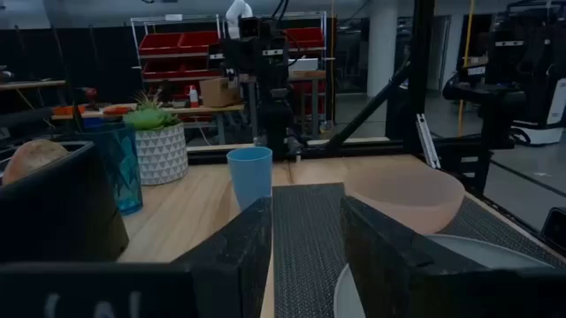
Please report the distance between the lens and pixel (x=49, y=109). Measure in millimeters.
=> 3006 mm
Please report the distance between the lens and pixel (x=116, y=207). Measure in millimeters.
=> 419 mm
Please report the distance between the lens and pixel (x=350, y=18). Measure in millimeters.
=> 4733 mm
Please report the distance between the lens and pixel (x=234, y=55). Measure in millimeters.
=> 555 mm
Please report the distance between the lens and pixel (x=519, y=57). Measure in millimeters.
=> 688 mm
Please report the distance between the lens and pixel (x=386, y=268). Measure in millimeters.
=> 71 mm
